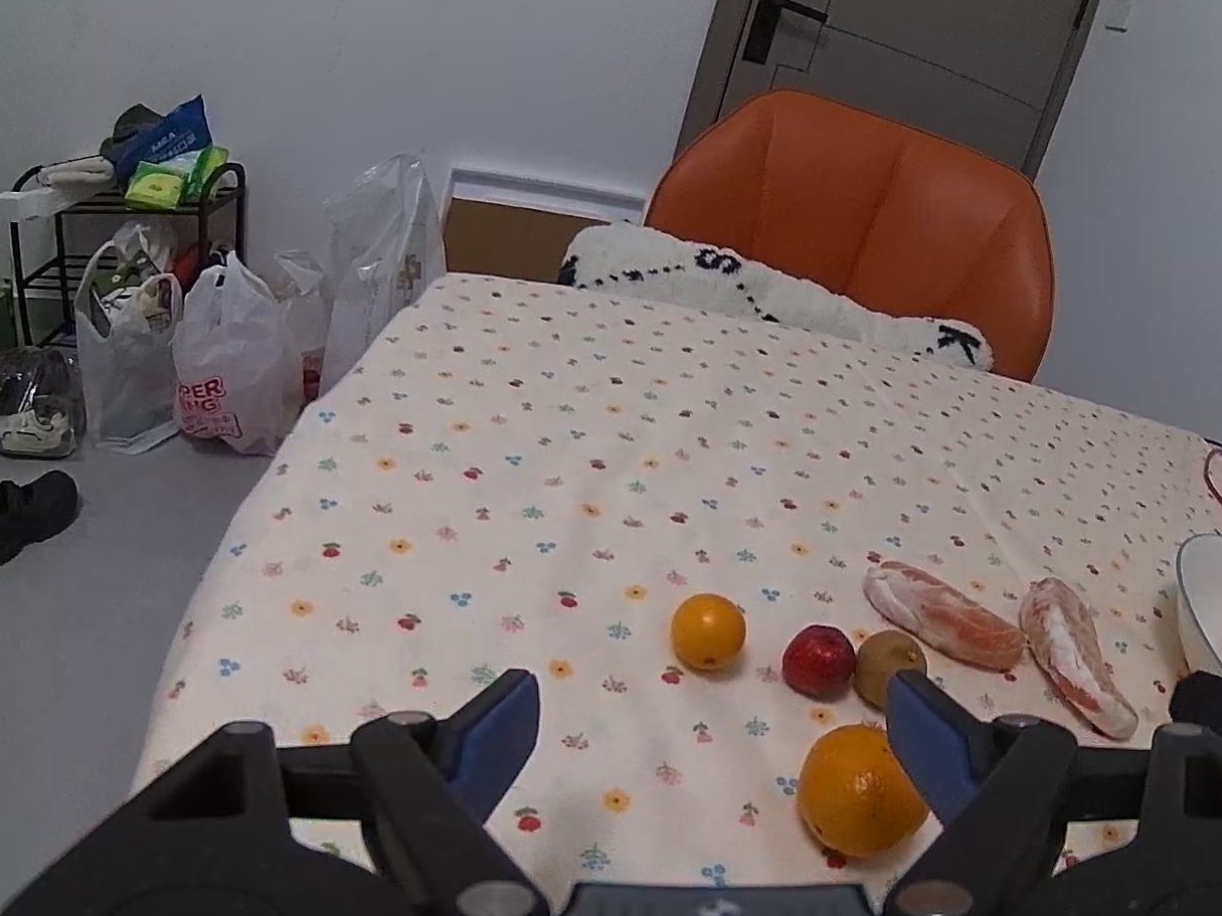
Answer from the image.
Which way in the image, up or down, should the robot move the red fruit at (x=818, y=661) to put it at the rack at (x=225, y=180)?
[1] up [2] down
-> [1] up
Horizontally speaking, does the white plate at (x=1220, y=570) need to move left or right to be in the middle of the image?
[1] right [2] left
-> [2] left
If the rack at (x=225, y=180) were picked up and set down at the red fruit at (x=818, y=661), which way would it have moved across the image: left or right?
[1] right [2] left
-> [1] right
